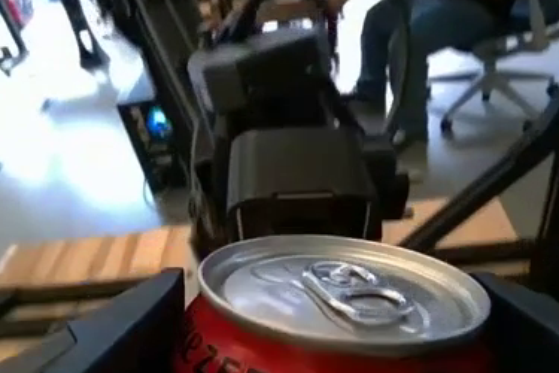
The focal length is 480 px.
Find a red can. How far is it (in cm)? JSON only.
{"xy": [334, 357], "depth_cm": 7.5}
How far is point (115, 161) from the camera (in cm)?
264.7
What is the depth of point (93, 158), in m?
2.716
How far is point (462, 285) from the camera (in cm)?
9.3
